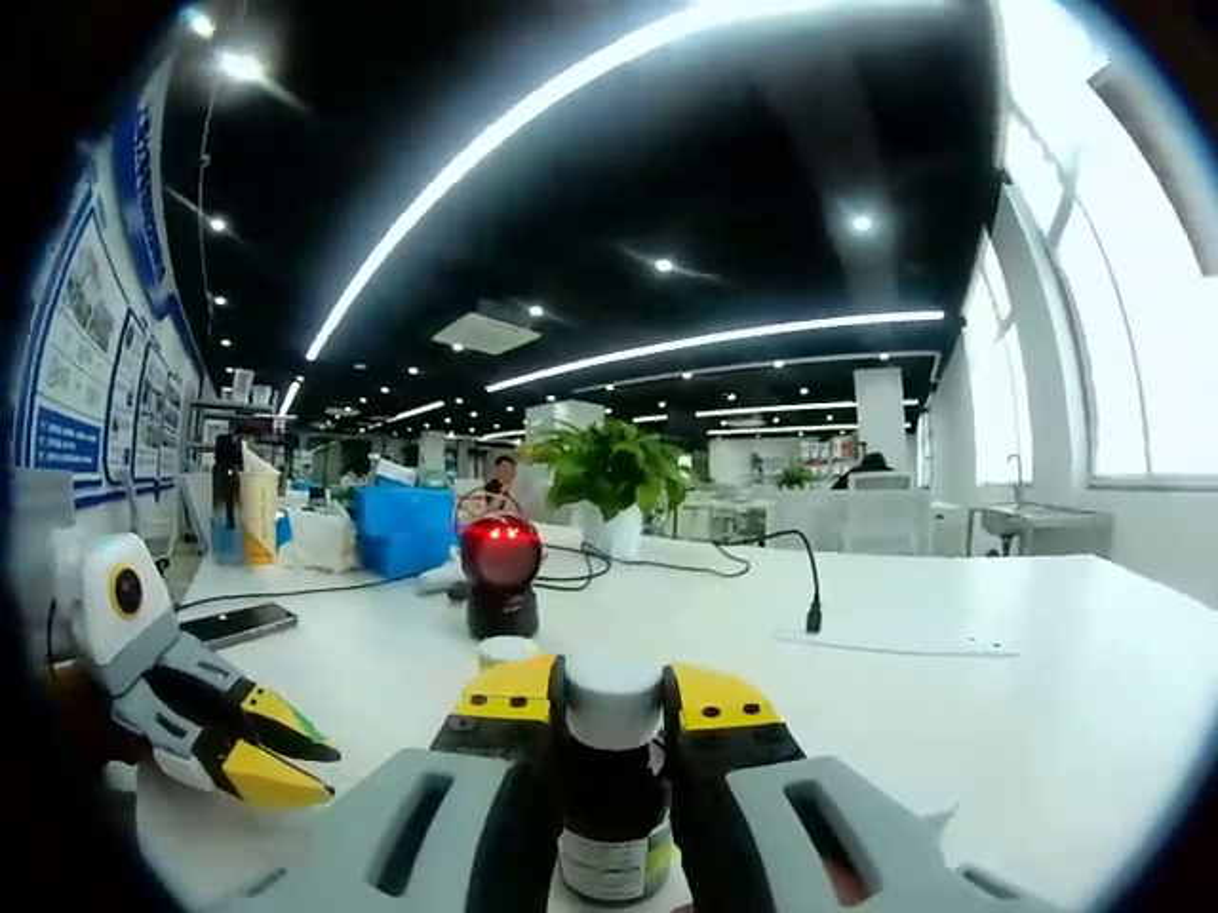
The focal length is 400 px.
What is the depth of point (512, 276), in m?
3.264
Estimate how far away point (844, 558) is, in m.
0.804
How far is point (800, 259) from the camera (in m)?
2.806
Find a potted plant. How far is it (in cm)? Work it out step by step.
Pixel: (619, 474)
Edge pixels: (572, 510), (656, 435)
Size in pixels = sqrt((656 - 572)^2 + (510 - 435)^2) = 113 px
True size ≈ 25.7 cm
Depth = focal length * true size / size in pixels = 400 * 25.7 / 113 = 91.0 cm
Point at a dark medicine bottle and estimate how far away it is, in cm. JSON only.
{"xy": [598, 780], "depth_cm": 9.1}
